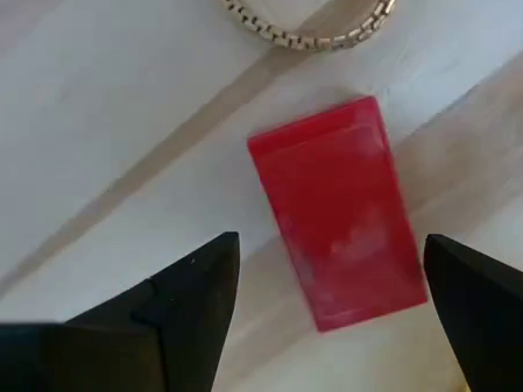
* **the red block @ (324, 158) estimated length:** 6.3 cm
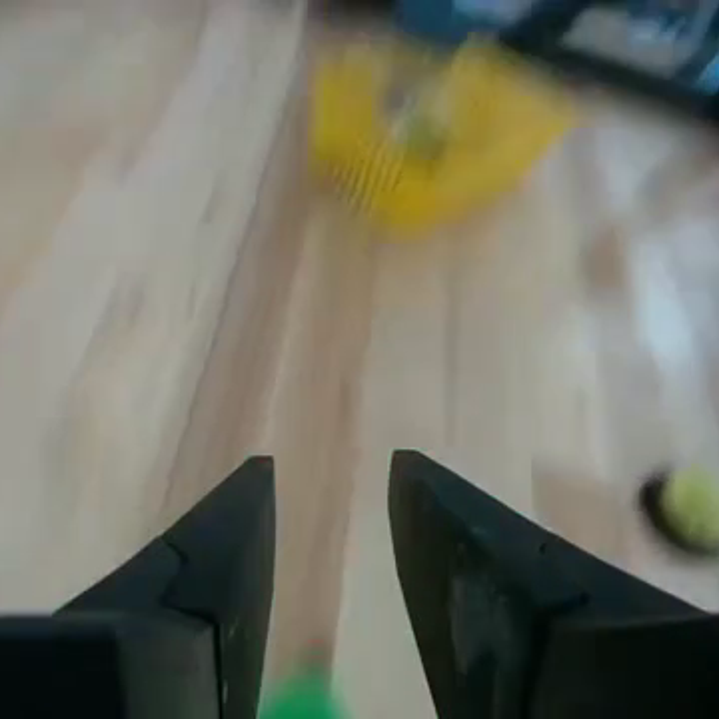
* **the yellow basket @ (438, 126) estimated length:** 15.4 cm
